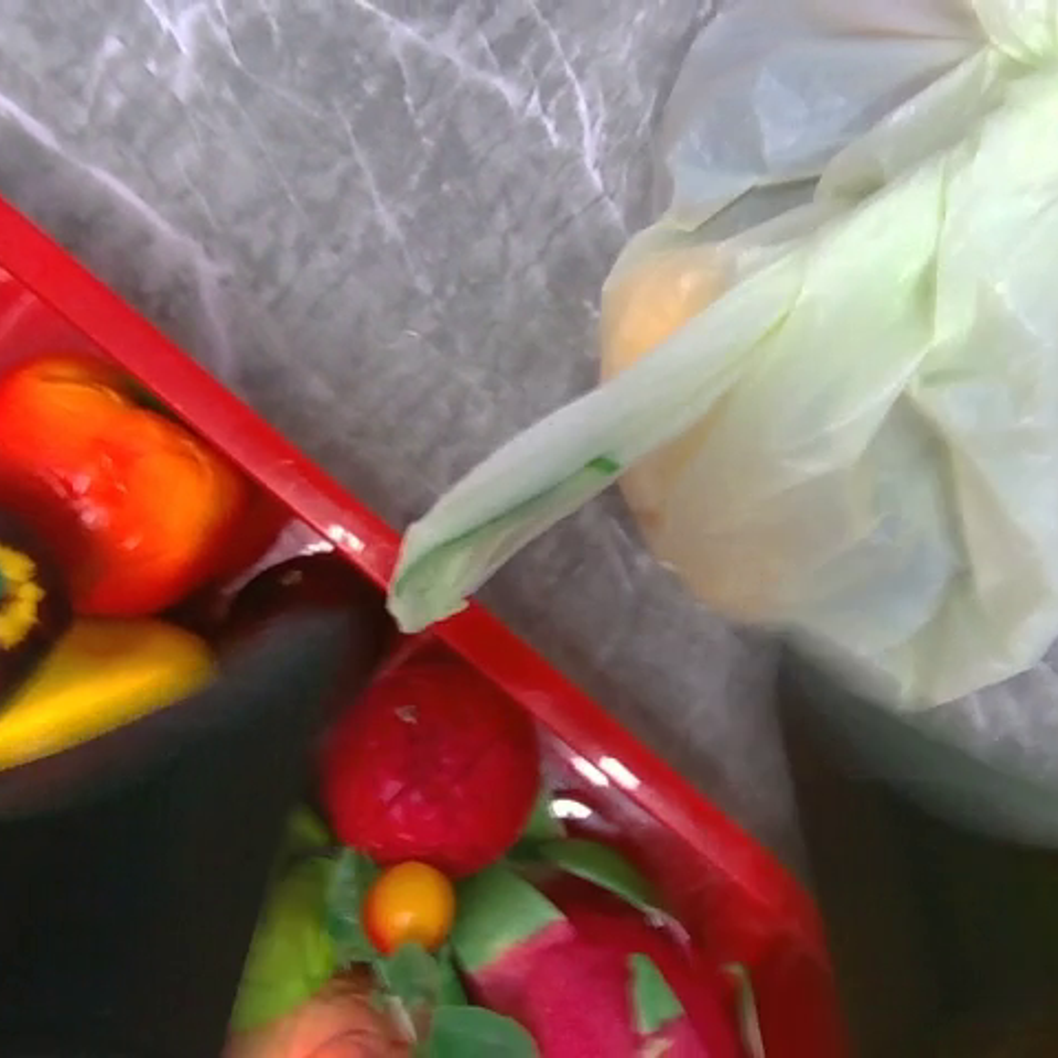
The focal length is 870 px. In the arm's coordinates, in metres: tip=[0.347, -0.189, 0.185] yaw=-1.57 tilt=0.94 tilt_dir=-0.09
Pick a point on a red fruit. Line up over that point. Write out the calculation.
Red fruit: at (430, 770)
Going straight down, the gripper lands at: (510, 605)
Gap right in the picture ≈ -0.024 m
Gap up in the picture ≈ -0.044 m
Picture right, in the arm's axes = (cos(yaw), sin(yaw)) = (cos(-1.57), sin(-1.57)) = (0.001, -1.000)
Picture up, in the arm's axes = (-sin(yaw), cos(yaw)) = (1.000, 0.001)
Move = gap right * picture right + gap up * picture up = -0.024 * (0.001, -1.000) + (-0.044) * (1.000, 0.001) = (-0.044, 0.024) m
Target = tip + move = (0.347, -0.189) + (-0.044, 0.024) = (0.303, -0.165) m
Distance to move = sqrt((-0.044)^2 + 0.024^2) = 0.050 m
Lined up before the move (within 0.02 m)? 0.050 >= 0.02, so no
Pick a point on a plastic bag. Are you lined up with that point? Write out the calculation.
Plastic bag: at (953, 241)
Going straight down, the gripper lands at: (510, 605)
Gap right in the picture ≈ 0.091 m
Gap up in the picture ≈ 0.085 m
Picture right, in the arm's axes = (cos(yaw), sin(yaw)) = (cos(-1.57), sin(-1.57)) = (0.001, -1.000)
Picture up, in the arm's axes = (-sin(yaw), cos(yaw)) = (1.000, 0.001)
Move = gap right * picture right + gap up * picture up = 0.091 * (0.001, -1.000) + 0.085 * (1.000, 0.001) = (0.085, -0.091) m
Target = tip + move = (0.347, -0.189) + (0.085, -0.091) = (0.432, -0.280) m
Distance to move = sqrt(0.085^2 + (-0.091)^2) = 0.125 m
Lined up (within 0.02 m)? 0.125 >= 0.02, so no
